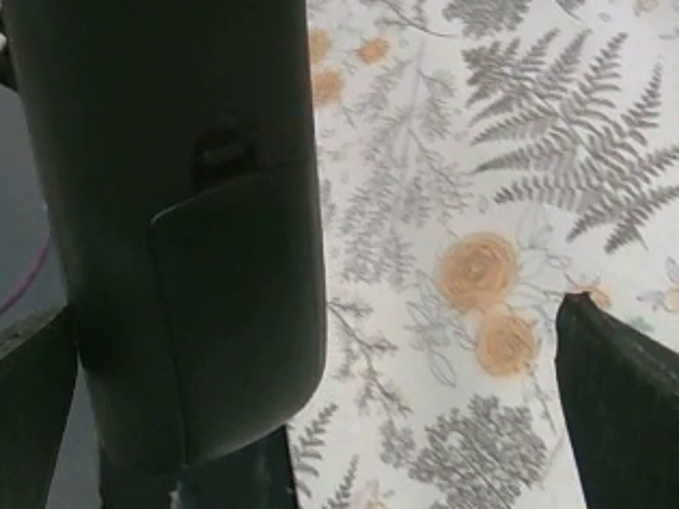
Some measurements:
<question>More than 90 mm between the camera and the battery cover at (x=240, y=311)? (yes/no)</question>
<answer>yes</answer>
<question>Is the surface at (x=210, y=307) nearer to the camera than the surface at (x=414, y=119), or the other way round? Answer in a sentence.</question>
<answer>That would be the surface at (x=210, y=307).</answer>
<question>From the battery cover at (x=240, y=311), how far is the surface at (x=662, y=367)? (Unit: mm) Tell me briefly.</question>
<answer>Just about 64 mm.</answer>
<question>Which one is farther, camera-wise: the surface at (x=208, y=190) or the surface at (x=330, y=391)? Answer in a sentence.</question>
<answer>The surface at (x=330, y=391) is more distant.</answer>
<question>Would the surface at (x=85, y=154) be farther from the viewpoint than the surface at (x=470, y=162)? (yes/no)</question>
<answer>no</answer>
<question>depth from camera for the surface at (x=662, y=367)
(Unit: mm) Tell me briefly.</question>
<answer>About 110 mm.</answer>
